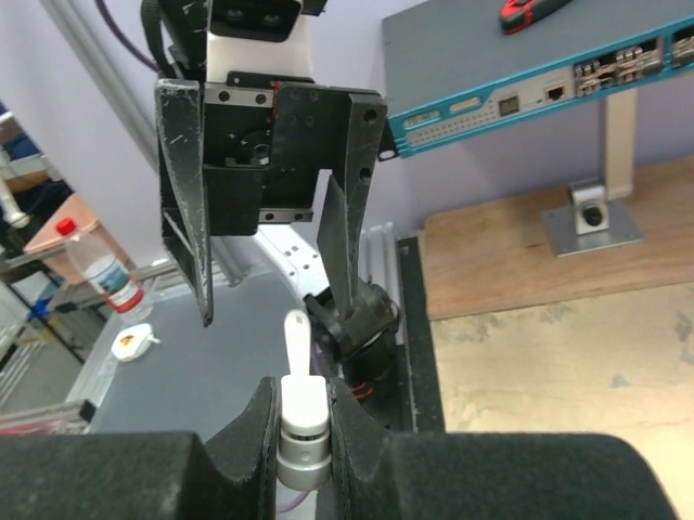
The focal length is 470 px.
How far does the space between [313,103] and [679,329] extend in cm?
47.3

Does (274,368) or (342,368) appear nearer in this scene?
(342,368)

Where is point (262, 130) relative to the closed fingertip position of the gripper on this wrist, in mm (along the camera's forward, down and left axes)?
(123, -112, 36)

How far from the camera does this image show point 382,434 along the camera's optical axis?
3.59 inches

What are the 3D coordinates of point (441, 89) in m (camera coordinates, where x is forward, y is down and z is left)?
(0.412, -0.147, -0.081)

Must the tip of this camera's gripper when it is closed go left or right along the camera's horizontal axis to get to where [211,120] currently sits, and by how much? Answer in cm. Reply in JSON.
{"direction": "left", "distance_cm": 6.2}

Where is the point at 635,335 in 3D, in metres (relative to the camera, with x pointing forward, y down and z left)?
(0.525, 0.081, -0.311)

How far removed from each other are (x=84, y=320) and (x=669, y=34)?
128.0 centimetres

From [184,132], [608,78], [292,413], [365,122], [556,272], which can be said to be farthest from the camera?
[556,272]

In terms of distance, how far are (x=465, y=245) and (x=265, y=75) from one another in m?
0.513

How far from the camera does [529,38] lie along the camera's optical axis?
0.423 meters

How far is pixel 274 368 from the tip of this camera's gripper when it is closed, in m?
0.537

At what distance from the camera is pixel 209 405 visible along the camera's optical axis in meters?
0.650

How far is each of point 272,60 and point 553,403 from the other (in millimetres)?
437

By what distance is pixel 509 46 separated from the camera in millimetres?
426

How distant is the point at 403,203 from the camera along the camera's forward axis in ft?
2.603

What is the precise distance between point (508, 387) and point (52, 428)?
0.676 meters

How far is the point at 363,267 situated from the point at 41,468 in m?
0.737

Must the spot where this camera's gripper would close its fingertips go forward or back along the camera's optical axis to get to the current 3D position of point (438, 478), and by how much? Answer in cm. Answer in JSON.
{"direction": "back", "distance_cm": 11.1}

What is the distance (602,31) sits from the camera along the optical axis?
383 mm

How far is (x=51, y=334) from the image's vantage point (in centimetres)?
227.1

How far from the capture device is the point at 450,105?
1.308 feet

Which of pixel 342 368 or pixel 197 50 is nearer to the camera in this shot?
pixel 197 50

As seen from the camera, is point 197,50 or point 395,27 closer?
point 197,50

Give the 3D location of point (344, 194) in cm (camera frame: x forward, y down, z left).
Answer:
(26.6, -3.7, 0.2)

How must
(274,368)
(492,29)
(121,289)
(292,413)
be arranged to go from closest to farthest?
(292,413) < (492,29) < (274,368) < (121,289)

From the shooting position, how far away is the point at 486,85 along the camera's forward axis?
388mm
